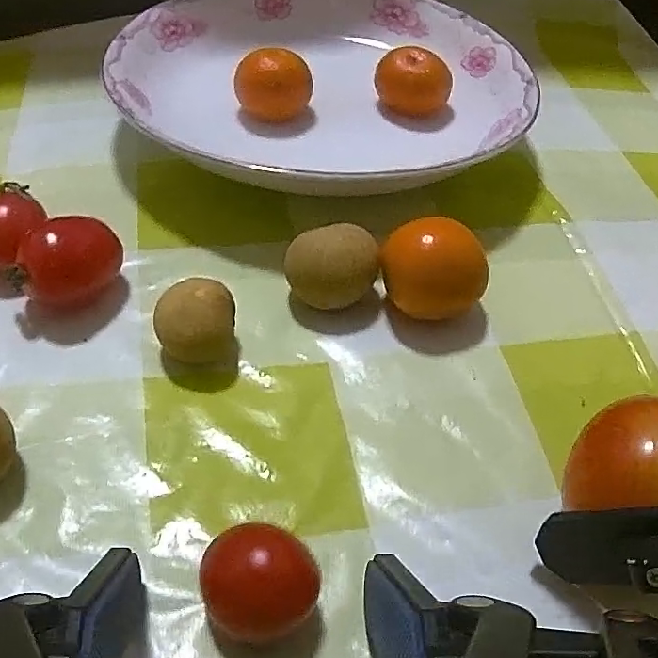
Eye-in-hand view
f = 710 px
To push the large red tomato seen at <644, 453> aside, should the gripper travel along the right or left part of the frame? right
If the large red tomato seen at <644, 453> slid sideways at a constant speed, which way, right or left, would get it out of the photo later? left
